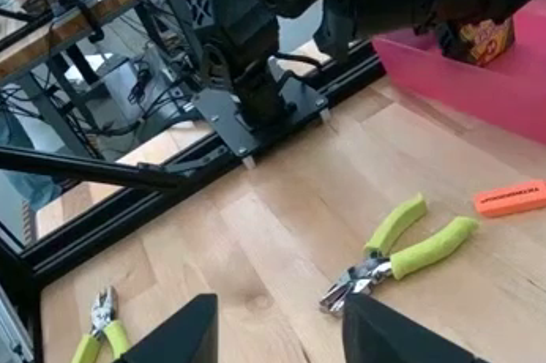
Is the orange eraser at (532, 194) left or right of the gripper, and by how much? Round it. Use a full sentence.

The side offset from the fingertips to the orange eraser at (532, 194) works out to 22cm to the right.

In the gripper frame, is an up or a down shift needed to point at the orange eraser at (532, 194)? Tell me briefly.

Go down.

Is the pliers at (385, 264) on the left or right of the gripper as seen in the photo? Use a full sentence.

From the hand's current position, the pliers at (385, 264) is to the right.

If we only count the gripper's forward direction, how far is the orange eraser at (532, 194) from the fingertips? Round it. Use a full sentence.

The fingertips would draw level with the orange eraser at (532, 194) after a forward move of 29cm.

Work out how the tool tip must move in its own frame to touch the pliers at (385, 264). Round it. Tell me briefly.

Move 11cm to the right, 11cm down and 27cm forward.

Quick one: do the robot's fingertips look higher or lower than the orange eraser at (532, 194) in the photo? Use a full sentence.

In the photo, the robot's fingertips appear lower than the orange eraser at (532, 194).

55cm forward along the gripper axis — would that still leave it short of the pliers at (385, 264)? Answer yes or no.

no

